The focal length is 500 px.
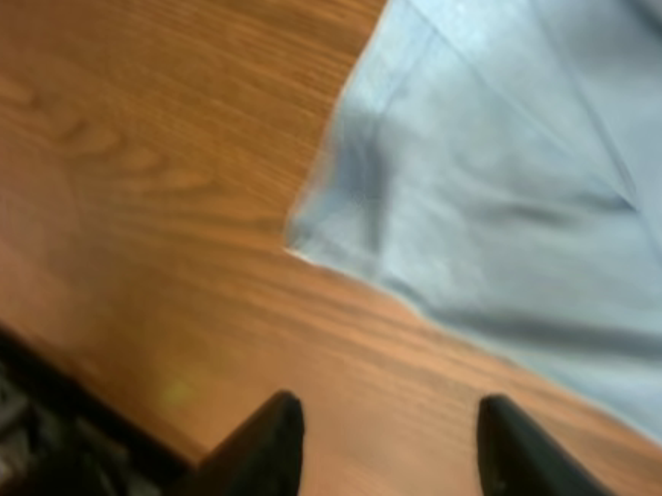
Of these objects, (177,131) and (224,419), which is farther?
(224,419)

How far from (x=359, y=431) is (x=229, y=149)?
159mm

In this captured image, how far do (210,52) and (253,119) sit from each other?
0.120 ft

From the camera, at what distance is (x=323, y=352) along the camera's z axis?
0.26 metres

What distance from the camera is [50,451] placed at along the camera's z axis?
1.147 ft

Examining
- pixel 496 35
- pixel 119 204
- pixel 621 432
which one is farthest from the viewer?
pixel 119 204

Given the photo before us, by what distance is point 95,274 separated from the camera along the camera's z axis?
0.33 meters

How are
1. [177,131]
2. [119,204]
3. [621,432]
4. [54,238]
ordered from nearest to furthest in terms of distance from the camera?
1. [621,432]
2. [177,131]
3. [119,204]
4. [54,238]

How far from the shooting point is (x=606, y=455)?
19.6 cm

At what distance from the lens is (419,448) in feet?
0.80

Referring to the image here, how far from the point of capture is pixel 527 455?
6.5 cm

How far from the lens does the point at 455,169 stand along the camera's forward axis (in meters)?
0.19

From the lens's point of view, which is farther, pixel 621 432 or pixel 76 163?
pixel 76 163

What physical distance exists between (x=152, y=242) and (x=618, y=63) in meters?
0.25

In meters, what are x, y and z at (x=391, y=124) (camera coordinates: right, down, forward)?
(0.025, -0.051, 0.199)

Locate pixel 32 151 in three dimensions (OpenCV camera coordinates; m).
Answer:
(-0.183, -0.060, 0.325)

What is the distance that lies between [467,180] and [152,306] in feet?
0.69

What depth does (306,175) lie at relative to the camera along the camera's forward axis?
0.23 metres

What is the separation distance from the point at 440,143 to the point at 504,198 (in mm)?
33

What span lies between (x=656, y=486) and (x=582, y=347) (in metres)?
0.07

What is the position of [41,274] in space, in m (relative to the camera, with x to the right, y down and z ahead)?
(-0.197, 0.018, 0.363)

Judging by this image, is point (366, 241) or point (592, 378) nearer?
point (592, 378)

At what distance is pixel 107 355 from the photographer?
1.164ft
